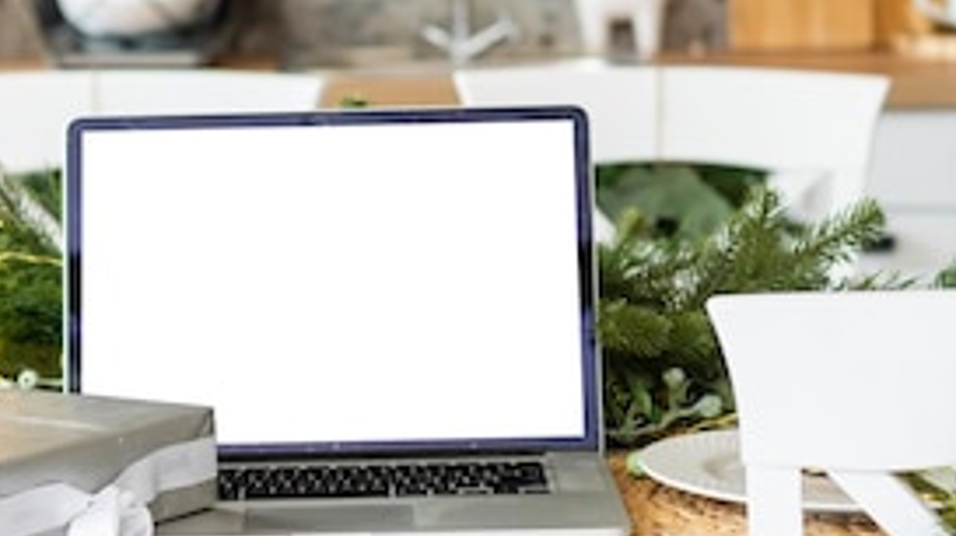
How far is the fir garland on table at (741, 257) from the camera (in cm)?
201.4
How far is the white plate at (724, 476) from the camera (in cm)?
181.6
